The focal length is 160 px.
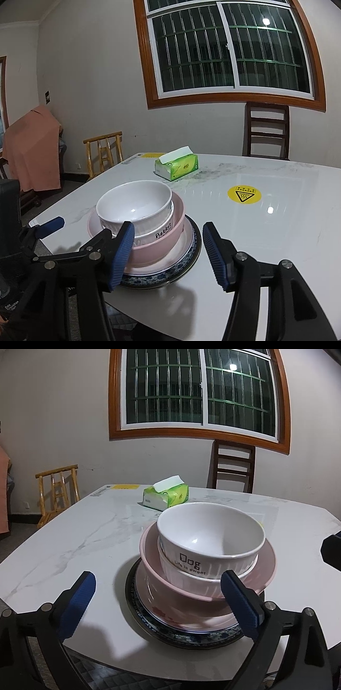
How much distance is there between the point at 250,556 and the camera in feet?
0.416

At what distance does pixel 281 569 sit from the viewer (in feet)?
0.875

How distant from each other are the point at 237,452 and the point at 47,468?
5.976 feet

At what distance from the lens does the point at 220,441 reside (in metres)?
1.106

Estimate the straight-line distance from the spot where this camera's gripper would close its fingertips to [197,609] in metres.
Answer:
0.050

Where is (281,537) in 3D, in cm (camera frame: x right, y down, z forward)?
(31.2, 4.6, 37.4)

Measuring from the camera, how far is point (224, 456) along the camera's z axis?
1.143 meters

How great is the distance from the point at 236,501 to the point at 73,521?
57.9 cm

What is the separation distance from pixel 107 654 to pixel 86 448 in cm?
148.9

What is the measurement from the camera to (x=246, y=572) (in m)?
0.141

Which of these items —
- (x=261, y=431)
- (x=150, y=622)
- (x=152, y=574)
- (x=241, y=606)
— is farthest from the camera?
(x=261, y=431)

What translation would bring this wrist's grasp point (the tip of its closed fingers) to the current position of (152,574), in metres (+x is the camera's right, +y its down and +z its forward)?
(-0.005, 0.006, 0.005)

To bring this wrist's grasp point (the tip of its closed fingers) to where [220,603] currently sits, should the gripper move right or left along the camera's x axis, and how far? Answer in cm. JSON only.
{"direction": "right", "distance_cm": 4.9}

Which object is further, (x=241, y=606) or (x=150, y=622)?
(x=150, y=622)

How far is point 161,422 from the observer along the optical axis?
1219mm

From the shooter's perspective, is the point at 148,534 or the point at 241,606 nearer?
the point at 241,606

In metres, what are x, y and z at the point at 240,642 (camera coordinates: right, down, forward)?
(0.094, 0.154, 0.149)

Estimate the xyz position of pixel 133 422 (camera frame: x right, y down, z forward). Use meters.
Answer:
(-0.315, -0.880, 1.252)

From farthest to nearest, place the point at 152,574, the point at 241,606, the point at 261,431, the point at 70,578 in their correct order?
the point at 261,431 → the point at 70,578 → the point at 152,574 → the point at 241,606

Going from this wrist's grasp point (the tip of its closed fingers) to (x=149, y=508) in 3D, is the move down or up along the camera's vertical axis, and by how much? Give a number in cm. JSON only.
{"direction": "up", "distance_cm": 7.8}

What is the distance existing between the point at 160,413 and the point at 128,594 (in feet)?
4.868

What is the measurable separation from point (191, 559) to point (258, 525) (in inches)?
4.01

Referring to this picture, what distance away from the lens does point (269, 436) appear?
112.9cm

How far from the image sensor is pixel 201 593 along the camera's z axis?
139mm

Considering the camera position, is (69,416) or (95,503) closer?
(95,503)

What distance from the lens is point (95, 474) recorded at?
1.303 m

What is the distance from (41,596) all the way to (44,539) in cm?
21.3
